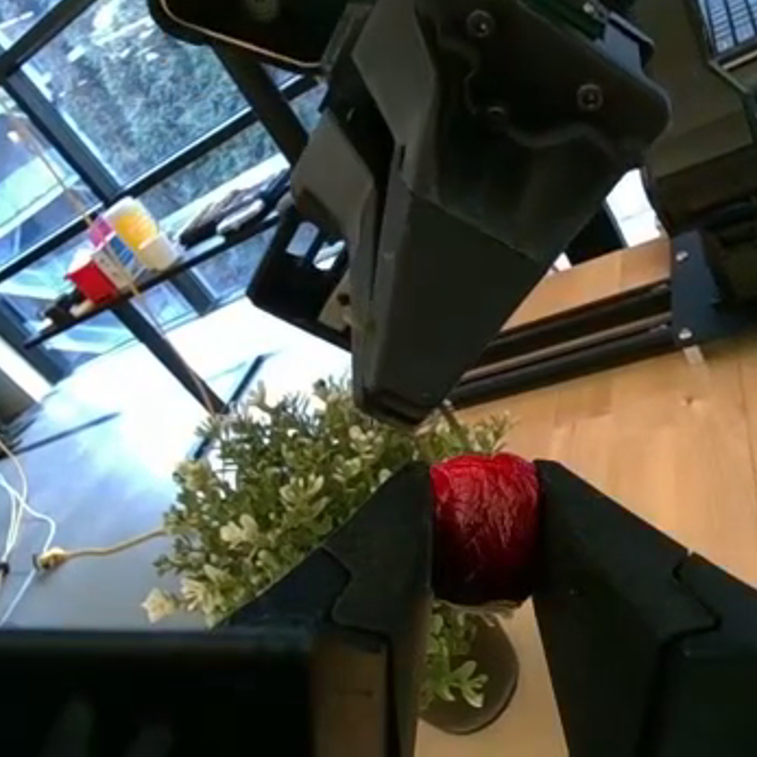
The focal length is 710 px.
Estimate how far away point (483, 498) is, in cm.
9.6
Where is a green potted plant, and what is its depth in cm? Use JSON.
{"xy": [304, 459], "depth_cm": 29.4}
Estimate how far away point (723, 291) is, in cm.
51.2
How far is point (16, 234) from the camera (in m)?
4.17
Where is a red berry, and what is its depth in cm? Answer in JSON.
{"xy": [483, 483], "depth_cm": 9.8}
